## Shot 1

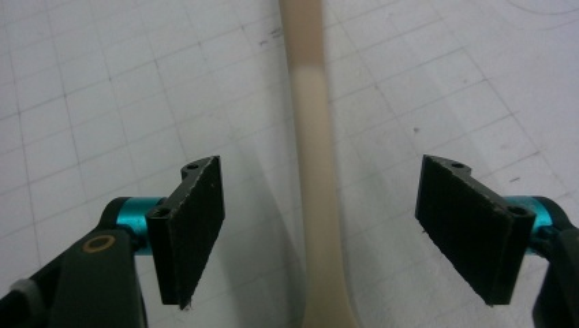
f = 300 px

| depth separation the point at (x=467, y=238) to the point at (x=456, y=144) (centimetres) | 6 |
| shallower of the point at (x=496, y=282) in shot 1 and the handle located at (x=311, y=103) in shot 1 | point at (x=496, y=282) in shot 1 |
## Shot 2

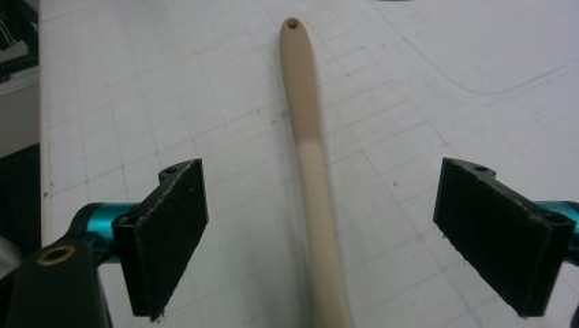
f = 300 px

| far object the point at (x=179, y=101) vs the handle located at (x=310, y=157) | point at (x=179, y=101) |
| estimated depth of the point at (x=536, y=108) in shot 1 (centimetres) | 13 |
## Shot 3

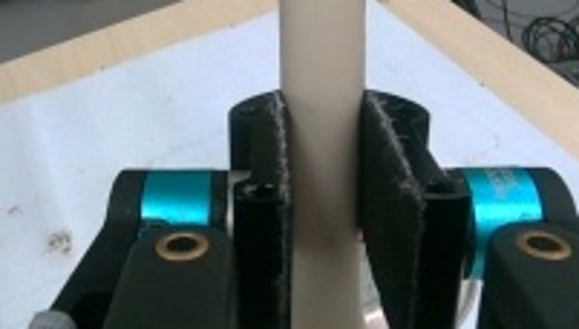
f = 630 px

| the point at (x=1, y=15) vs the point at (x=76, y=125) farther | point at (x=1, y=15) |
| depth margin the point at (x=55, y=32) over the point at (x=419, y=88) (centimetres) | 124 |
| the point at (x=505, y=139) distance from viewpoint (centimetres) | 45 |
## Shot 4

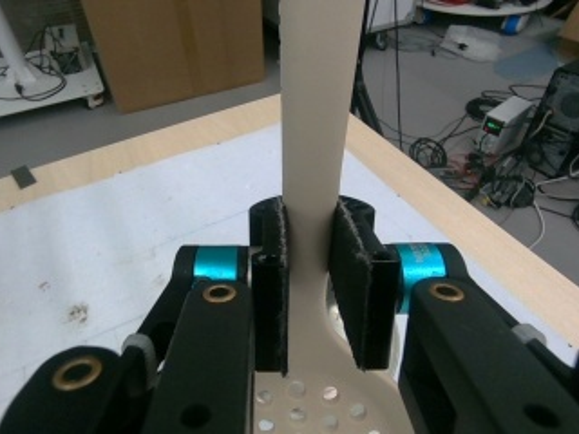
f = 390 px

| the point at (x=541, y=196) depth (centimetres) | 141 |
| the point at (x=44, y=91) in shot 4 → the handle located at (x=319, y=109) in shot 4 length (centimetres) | 205 |
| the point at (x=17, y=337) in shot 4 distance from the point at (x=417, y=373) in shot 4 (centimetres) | 35 |
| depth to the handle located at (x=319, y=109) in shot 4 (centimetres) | 9 |
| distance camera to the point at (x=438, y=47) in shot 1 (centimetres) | 14 |
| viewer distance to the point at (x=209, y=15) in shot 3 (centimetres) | 62 |
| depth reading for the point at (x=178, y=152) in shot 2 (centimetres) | 19 |
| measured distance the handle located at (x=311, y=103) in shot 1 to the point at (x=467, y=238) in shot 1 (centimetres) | 8 |
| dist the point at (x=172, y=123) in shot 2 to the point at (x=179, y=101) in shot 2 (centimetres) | 2 |
